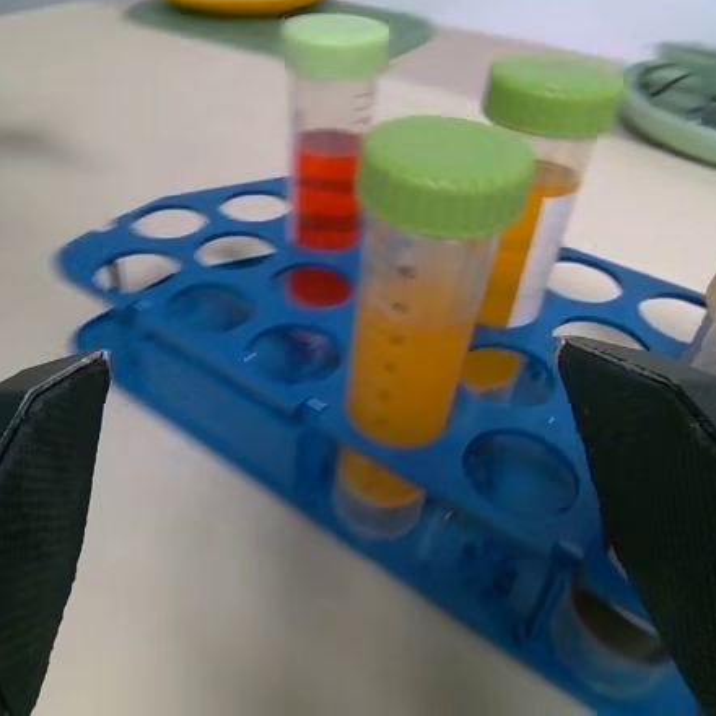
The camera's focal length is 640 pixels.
- the green cap at (x=441, y=178) grip opening (millimeters): 32
- distance from camera to the green cap at (x=441, y=178) (millimeters): 120
